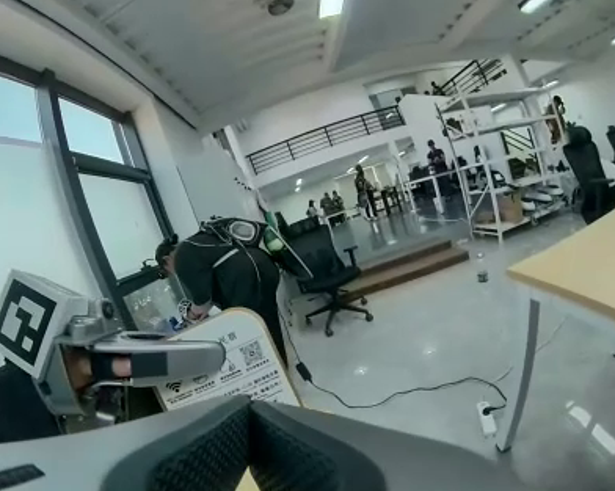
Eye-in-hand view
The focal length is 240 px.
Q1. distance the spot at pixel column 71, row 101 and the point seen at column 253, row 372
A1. 215.0 cm

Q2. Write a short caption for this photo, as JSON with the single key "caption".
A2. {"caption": "A person in dark clothes bends over near a window in a bright, open workspace"}

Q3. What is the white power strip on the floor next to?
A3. A leg of the wooden-topped table

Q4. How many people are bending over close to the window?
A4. One person is bending over close to the window.

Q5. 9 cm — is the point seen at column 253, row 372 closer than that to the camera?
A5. no

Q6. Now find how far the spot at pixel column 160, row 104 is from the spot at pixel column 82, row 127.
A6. 91.7 cm

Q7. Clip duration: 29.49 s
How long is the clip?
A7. The clip is 29.49 s long.

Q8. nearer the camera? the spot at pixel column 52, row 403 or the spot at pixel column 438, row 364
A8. the spot at pixel column 52, row 403

